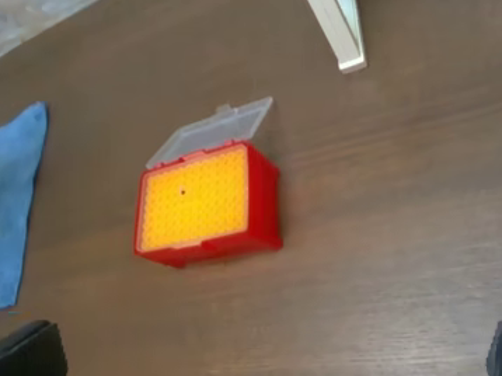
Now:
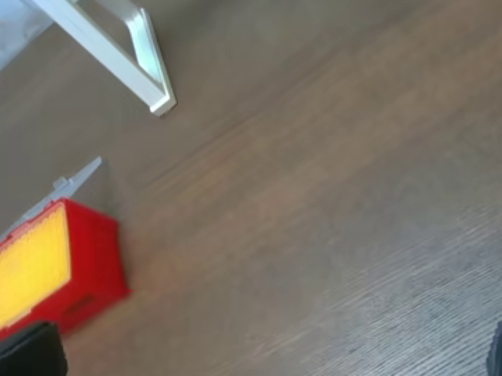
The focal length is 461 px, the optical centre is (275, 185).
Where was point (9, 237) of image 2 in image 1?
[181, 160]
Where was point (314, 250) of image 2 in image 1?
[496, 281]
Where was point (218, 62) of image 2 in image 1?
[425, 36]
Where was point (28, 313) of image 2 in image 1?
[197, 244]
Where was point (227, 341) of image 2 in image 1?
[380, 333]
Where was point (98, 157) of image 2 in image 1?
[269, 97]
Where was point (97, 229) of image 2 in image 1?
[266, 179]
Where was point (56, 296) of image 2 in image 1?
[226, 239]
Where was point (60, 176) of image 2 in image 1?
[226, 102]
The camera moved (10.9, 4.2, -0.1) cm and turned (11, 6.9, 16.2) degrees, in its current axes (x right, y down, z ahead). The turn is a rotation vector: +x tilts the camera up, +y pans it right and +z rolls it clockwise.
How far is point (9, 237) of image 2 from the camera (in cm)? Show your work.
Match in image 1: (181, 160)
Lens distortion: small
Without the rotation = (181, 160) rotated by (-11, -6.9, -16.2) degrees = (130, 285)
Shift in x = 130 − 9 = 121 px
Pixels from centre = 130 − 275 = -145 px
Depth = (focal length × move right − pixels from centre × move ahead) ÷ shift = (461 × 10.9 − (-145) × (-0.1)) ÷ 121 = (5024.9 − 14.5) ÷ 121 = 5010.4 ÷ 121 = 41.4 cm
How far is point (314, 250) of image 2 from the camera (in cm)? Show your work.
Match in image 1: (496, 281)
Lens distortion: small
Without the rotation = (496, 281) rotated by (-11, -6.9, -16.2) degrees = (470, 310)
Shift in x = 470 − 314 = 156 px
Pixels from centre = 470 − 275 = 195 px
Depth = (focal length × move right − pixels from centre × move ahead) ÷ shift = (461 × 10.9 − 195 × (-0.1)) ÷ 156 = (5024.9 − (-19.5)) ÷ 156 = 5044.4 ÷ 156 = 32.3 cm
